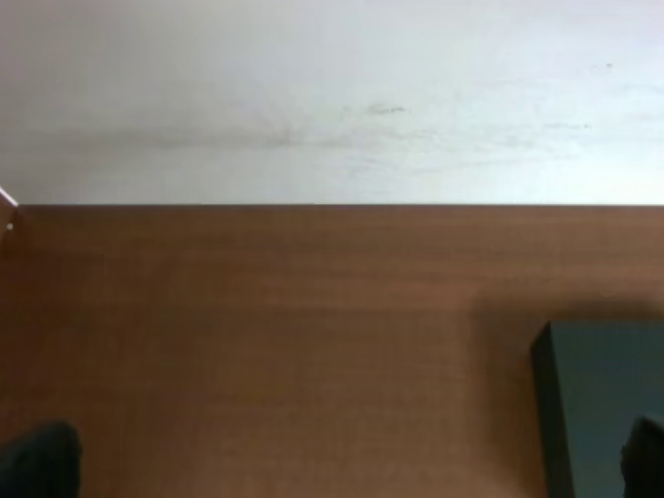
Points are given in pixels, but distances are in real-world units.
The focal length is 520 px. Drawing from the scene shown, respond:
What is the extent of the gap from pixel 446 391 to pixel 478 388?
35mm

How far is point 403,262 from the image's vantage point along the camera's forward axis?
25.56 inches

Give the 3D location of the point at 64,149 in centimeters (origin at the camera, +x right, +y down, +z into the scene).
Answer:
(-32.0, -11.9, 64.5)

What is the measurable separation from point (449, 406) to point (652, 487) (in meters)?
0.496

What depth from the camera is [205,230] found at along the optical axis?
0.705 m

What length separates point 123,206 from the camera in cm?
73.9

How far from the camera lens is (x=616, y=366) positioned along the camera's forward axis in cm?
47.4

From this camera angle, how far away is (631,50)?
1.490ft

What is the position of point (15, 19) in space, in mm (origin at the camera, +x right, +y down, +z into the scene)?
(-285, -206, 489)

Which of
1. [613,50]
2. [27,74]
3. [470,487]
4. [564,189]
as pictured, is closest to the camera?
[613,50]

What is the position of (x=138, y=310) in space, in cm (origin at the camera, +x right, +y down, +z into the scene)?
(-23.8, 7.6, 65.4)

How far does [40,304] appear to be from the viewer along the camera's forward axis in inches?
26.45

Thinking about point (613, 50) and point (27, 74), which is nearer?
point (613, 50)

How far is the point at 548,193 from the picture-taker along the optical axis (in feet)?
2.138

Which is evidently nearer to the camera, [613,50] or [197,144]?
[613,50]

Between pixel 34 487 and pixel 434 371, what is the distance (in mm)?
529

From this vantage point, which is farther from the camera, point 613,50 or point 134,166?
point 134,166

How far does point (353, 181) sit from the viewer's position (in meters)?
0.660

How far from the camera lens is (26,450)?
80 mm

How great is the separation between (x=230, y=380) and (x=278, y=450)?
0.098 m

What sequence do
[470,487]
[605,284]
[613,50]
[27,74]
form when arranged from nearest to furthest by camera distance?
[613,50] < [470,487] < [27,74] < [605,284]

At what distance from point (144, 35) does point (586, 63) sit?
0.409 meters

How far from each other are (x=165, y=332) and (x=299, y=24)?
1.258 ft
